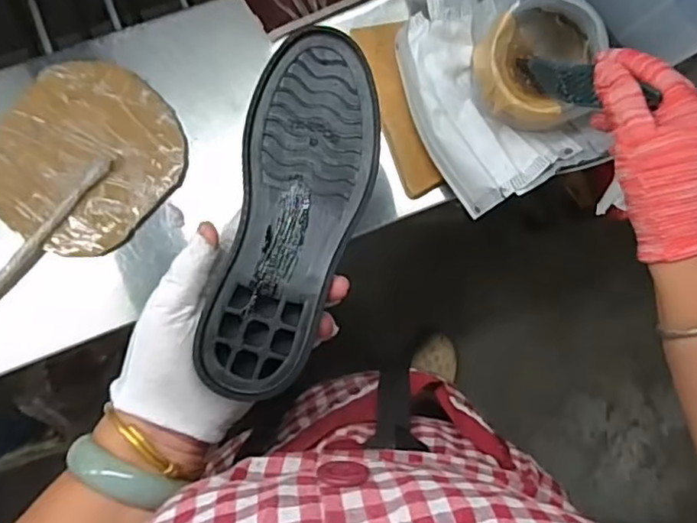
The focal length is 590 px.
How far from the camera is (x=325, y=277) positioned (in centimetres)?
35.2

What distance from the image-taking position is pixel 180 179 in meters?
0.534

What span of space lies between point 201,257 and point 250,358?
0.062 m

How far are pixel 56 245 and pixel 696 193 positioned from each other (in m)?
0.496

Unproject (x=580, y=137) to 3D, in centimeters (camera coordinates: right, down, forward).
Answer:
(19.8, -10.7, 47.2)

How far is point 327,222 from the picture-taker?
358 mm

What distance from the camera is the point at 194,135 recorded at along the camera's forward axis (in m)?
0.535

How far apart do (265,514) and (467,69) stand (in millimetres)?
369

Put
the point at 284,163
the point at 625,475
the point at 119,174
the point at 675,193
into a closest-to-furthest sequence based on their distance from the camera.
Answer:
1. the point at 675,193
2. the point at 284,163
3. the point at 119,174
4. the point at 625,475

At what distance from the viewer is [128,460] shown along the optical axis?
35.2 centimetres

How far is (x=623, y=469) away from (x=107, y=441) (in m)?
1.155

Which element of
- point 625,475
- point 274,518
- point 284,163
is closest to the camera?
point 274,518

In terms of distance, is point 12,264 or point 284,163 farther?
point 12,264

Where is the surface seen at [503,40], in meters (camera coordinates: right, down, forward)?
(0.120, -0.171, 0.430)

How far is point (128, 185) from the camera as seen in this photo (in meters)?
0.530

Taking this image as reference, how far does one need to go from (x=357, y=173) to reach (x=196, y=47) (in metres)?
0.252

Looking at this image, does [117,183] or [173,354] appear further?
[117,183]

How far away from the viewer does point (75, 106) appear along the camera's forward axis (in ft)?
1.755

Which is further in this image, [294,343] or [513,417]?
[513,417]

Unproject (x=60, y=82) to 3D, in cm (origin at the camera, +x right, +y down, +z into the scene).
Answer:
(-23.5, -15.4, 53.6)

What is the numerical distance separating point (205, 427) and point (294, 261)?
0.340ft

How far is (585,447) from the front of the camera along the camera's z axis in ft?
4.003

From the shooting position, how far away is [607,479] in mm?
1225
